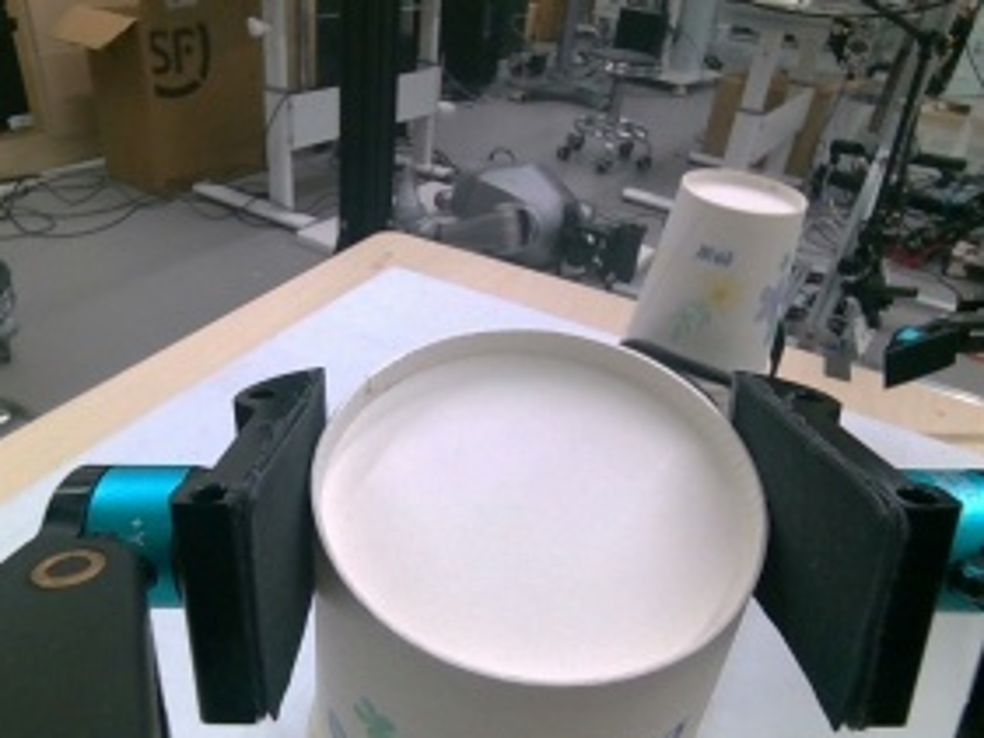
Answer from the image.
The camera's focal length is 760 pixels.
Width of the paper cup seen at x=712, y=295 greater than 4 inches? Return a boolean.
False
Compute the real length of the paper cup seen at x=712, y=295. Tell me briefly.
Measured along its longest side, the paper cup seen at x=712, y=295 is about 3.4 inches.
